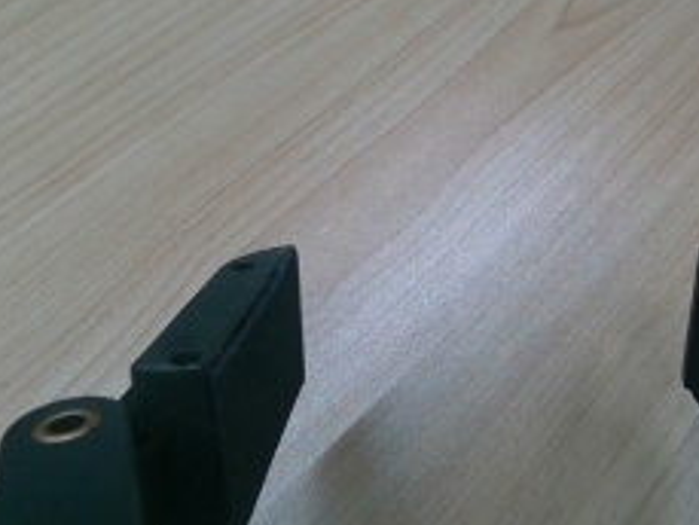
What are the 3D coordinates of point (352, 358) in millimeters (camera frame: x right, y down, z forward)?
(1, 18, 126)

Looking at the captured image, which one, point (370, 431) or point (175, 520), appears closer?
point (175, 520)

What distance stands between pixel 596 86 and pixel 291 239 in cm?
8.1

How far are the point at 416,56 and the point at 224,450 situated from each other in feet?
0.407

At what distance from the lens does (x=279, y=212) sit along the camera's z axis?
14.8 cm

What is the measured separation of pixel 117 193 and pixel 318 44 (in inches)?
2.50

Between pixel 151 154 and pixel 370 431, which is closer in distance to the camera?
pixel 370 431

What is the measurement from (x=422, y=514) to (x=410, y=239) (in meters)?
0.055

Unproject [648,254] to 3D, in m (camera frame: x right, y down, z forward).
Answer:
(0.060, -0.002, 0.127)

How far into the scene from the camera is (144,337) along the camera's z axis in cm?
13.6

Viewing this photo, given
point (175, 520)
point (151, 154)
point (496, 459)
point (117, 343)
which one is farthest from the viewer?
point (151, 154)

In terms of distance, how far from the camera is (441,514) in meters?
0.109

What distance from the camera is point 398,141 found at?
0.153 m

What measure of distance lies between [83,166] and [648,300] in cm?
13.0

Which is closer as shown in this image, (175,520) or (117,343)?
(175,520)

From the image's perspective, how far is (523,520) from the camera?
106 mm

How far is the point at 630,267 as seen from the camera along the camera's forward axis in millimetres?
127

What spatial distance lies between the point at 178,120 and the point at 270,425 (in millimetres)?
103

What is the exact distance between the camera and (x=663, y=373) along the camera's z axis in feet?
0.376

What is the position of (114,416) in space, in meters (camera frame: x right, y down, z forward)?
(-0.023, 0.015, 0.070)

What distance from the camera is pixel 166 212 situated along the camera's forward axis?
152mm

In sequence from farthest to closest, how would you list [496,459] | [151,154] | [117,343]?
[151,154] > [117,343] > [496,459]

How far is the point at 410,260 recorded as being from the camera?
136 mm
